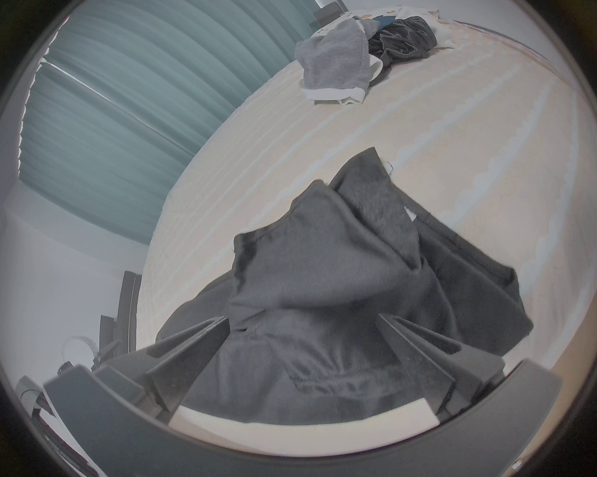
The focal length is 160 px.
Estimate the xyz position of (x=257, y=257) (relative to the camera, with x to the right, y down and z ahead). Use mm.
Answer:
(-51, 23, 196)

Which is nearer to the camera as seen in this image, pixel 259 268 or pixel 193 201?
pixel 259 268

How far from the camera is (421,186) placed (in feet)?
0.394

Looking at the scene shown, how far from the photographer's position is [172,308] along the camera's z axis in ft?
1.077

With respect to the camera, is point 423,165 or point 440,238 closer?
point 440,238

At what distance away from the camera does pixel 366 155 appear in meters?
0.149

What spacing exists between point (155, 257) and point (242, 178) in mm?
723

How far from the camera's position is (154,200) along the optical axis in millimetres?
1401

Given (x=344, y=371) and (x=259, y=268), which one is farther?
(x=259, y=268)

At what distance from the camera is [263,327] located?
14.8 cm

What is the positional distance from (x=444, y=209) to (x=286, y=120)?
35.5 cm

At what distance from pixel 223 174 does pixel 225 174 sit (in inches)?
0.61

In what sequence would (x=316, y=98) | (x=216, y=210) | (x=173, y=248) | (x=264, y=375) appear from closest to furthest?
1. (x=264, y=375)
2. (x=316, y=98)
3. (x=216, y=210)
4. (x=173, y=248)

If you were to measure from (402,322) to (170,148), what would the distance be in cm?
182.3

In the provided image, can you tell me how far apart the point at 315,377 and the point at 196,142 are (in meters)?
1.731

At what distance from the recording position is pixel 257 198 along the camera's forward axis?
252mm

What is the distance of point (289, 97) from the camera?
0.369 meters

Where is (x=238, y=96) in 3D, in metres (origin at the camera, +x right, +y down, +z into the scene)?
(-0.495, -1.176, 1.010)

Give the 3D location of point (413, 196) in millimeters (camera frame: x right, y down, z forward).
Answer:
(103, -38, 123)

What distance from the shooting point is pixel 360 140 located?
0.581ft

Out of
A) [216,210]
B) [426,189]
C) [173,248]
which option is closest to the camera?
[426,189]

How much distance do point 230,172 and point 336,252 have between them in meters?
0.358

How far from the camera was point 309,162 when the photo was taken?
0.214 metres
